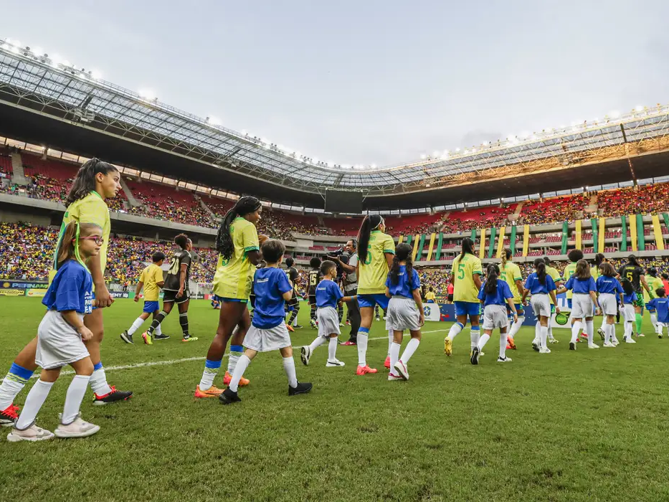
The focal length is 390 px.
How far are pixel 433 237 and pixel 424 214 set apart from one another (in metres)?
6.37

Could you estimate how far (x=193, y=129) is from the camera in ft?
99.7

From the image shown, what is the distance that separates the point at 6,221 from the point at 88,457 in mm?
36545

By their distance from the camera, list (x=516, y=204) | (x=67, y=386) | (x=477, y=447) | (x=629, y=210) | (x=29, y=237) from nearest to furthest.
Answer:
1. (x=477, y=447)
2. (x=67, y=386)
3. (x=29, y=237)
4. (x=629, y=210)
5. (x=516, y=204)

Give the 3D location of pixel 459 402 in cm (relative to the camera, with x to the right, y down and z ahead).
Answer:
(112, 135, 338)

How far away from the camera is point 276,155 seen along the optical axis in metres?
34.9

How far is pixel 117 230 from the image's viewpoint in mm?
36451

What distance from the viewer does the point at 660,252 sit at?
3126 cm

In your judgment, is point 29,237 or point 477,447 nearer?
point 477,447

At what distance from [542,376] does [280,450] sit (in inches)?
139

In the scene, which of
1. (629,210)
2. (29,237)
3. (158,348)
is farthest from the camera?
(629,210)

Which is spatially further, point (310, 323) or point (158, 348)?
point (310, 323)

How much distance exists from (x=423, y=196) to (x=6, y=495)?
4629 centimetres

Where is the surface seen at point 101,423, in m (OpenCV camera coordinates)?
(-1.70, 1.26, 2.95)

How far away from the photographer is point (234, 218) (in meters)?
4.13

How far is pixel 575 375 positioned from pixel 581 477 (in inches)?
121

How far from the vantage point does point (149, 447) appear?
8.17ft

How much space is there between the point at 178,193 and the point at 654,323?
42.1 m

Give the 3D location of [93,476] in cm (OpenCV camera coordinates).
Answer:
(-125, 118, 210)

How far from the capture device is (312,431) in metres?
2.71

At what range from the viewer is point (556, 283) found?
708 cm

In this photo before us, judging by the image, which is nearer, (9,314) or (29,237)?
(9,314)

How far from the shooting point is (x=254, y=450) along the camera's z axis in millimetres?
2399
